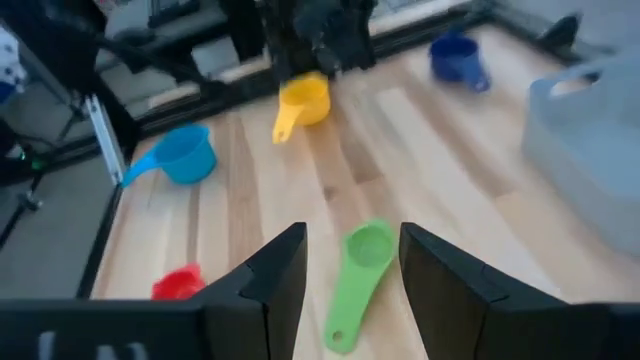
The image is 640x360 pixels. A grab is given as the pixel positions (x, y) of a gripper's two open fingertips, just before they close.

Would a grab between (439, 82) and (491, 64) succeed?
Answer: Yes

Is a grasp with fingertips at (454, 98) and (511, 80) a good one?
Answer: No

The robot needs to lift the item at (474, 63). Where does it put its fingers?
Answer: [[440, 81], [489, 59]]

